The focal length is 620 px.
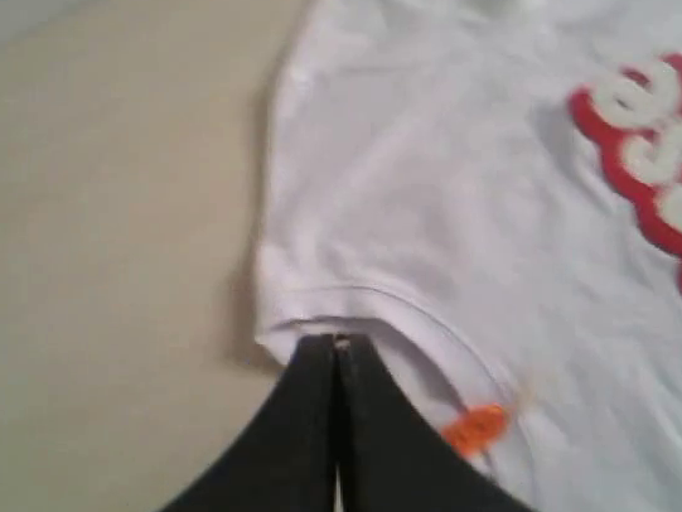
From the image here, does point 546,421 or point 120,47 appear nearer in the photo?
point 546,421

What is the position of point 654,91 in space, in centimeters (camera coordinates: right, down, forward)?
(17.2, -9.1, 34.3)

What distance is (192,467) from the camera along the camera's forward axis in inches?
12.51

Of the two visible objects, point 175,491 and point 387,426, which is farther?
point 175,491

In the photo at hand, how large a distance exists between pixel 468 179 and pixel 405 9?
0.130m

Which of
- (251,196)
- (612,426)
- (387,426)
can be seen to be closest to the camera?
(387,426)

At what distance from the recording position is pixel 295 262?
13.46 inches

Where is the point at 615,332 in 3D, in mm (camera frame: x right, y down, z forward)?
(132, 36, 306)

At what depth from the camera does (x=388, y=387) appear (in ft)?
0.312

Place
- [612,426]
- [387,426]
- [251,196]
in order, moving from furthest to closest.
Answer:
[251,196] → [612,426] → [387,426]

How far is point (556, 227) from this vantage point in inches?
12.88

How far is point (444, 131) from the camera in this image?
1.171ft

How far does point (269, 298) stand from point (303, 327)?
0.024 metres

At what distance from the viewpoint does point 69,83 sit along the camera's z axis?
417mm

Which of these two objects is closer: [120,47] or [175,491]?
[175,491]

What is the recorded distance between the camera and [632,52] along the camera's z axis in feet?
1.161

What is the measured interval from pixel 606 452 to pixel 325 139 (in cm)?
21.8

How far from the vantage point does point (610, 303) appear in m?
0.311

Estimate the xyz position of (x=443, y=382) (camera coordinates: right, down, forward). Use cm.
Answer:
(5.0, 6.2, 31.0)

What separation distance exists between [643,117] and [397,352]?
18.4cm

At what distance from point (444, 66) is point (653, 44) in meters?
0.116

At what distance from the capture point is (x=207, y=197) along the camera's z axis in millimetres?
368

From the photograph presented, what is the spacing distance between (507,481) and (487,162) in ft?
0.535
